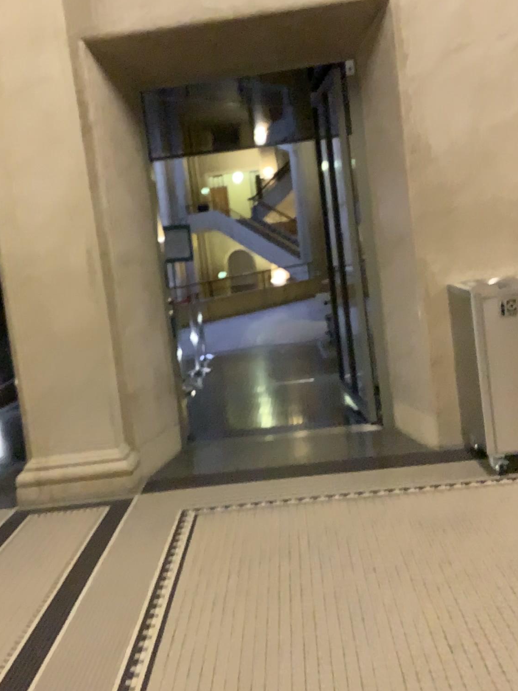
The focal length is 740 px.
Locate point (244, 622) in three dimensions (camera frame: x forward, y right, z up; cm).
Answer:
(284, -6, -104)

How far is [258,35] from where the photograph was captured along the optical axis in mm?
4409

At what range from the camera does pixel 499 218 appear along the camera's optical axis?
4413mm

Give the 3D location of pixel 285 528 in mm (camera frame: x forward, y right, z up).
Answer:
(3687, 130, -898)

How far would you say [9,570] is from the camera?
3.54m

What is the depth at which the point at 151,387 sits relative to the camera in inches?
195

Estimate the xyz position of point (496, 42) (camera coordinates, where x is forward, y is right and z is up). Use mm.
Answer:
(4254, 1386, 1769)

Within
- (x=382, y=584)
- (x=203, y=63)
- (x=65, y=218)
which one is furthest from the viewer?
(x=203, y=63)

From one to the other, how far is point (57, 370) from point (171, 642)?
2.14m

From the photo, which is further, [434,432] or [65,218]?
[434,432]

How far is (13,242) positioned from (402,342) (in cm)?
254

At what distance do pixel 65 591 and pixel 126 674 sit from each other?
2.49 ft

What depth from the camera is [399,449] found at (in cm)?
473

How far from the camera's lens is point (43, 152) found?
14.0ft

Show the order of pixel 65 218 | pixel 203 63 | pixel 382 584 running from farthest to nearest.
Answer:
pixel 203 63 > pixel 65 218 > pixel 382 584

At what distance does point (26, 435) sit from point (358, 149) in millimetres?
2847

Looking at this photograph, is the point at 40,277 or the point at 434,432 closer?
the point at 40,277

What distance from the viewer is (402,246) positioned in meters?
4.61

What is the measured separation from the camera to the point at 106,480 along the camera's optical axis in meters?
4.52

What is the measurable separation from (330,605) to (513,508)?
1206mm

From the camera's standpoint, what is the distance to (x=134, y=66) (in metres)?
4.61

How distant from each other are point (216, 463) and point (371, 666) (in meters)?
2.42
